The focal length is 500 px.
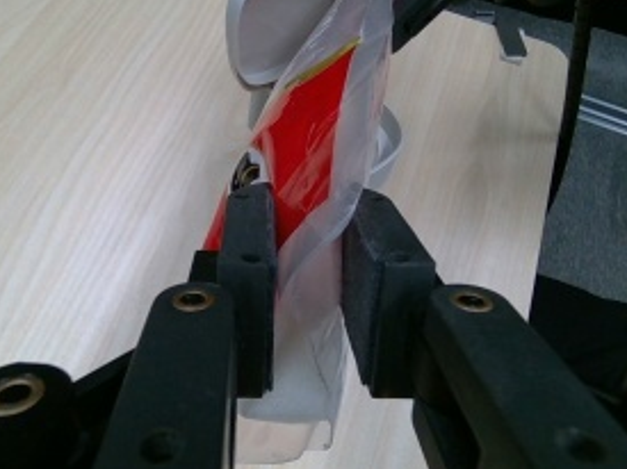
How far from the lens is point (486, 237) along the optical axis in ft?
1.296

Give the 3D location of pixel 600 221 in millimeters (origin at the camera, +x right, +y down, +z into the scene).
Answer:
(644, -29, 1165)

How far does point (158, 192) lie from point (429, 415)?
1.085ft

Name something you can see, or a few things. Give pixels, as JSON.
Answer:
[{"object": "bag", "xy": [308, 149]}]

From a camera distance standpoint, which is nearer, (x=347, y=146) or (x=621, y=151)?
(x=347, y=146)

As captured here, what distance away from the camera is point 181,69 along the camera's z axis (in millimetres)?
426

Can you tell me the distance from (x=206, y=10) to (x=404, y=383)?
456 millimetres

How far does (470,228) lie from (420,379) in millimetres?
330

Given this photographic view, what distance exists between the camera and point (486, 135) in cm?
43.6

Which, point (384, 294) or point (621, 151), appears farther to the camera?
point (621, 151)

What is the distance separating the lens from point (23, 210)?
13.95 inches

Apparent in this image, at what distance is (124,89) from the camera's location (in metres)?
0.411

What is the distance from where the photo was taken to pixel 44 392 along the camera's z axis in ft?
0.194

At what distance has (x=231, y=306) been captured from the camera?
7.6 cm

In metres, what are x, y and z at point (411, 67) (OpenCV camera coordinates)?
(0.089, -0.154, 0.459)

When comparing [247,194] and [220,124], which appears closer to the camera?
[247,194]

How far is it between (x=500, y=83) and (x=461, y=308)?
0.440 m

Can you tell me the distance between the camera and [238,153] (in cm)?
39.7
